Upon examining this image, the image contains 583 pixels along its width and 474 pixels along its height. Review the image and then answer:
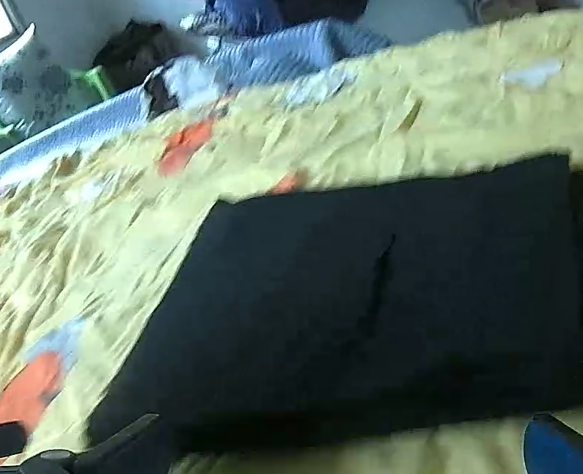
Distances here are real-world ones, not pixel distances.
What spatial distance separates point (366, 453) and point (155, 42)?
9.969ft

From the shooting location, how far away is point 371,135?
19.75 inches

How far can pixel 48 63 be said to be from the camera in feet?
7.790

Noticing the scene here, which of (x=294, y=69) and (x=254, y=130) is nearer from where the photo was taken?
(x=254, y=130)

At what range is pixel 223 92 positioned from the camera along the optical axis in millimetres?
1044

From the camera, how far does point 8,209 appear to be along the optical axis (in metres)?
0.871

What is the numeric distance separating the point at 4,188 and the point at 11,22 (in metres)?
2.057

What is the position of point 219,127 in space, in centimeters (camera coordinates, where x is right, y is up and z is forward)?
(-9.8, 14.8, 73.5)

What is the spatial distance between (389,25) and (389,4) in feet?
0.257

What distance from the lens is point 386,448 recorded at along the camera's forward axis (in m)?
0.226

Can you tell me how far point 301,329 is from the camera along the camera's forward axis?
28.0 centimetres

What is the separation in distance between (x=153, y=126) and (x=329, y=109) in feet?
1.297

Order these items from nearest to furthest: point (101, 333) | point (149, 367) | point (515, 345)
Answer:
point (515, 345), point (149, 367), point (101, 333)

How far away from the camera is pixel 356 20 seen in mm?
1907

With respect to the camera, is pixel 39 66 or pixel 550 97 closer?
pixel 550 97

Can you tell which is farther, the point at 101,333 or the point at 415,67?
the point at 415,67

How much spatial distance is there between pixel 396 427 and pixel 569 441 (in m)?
0.134

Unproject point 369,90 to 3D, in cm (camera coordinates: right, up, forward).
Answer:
(8.6, 16.8, 61.5)

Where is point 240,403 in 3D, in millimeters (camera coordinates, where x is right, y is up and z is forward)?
(-25, -78, 252)

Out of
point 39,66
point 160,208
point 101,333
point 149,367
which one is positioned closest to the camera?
point 149,367

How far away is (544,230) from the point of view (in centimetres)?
25.8

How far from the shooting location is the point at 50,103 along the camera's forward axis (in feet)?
7.769

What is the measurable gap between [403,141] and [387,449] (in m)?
0.299
